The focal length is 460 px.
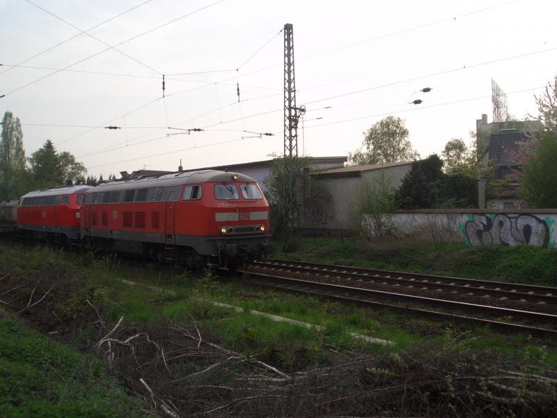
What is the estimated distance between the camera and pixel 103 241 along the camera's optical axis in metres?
19.2

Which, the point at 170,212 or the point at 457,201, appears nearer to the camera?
the point at 170,212

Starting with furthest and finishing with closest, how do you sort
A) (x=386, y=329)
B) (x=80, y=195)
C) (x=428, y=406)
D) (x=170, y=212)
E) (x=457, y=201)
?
(x=457, y=201) → (x=80, y=195) → (x=170, y=212) → (x=386, y=329) → (x=428, y=406)

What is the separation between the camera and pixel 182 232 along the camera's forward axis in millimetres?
13688

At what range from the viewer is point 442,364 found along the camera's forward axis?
4.47m

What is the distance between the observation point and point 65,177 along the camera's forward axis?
223ft

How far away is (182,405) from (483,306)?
22.7 feet

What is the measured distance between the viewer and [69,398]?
13.9ft

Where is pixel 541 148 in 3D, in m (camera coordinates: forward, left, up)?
(18.72, -10.75, 2.46)

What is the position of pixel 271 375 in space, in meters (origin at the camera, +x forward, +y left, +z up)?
(5.59, 0.08, -2.04)

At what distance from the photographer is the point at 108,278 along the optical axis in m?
11.9

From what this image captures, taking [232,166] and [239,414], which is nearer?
[239,414]

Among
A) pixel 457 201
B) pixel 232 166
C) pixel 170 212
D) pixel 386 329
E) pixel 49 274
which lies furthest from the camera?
pixel 232 166

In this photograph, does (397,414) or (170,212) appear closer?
(397,414)

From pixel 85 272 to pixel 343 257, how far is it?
34.2ft

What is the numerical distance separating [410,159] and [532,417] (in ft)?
174

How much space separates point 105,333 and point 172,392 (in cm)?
281

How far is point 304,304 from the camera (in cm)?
1044

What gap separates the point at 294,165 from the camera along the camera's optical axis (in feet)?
72.9

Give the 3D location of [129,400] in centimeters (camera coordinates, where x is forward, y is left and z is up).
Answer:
(464, 151, -194)

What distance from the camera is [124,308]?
9.22m

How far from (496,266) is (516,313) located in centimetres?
571

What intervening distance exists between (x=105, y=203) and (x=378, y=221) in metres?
11.3
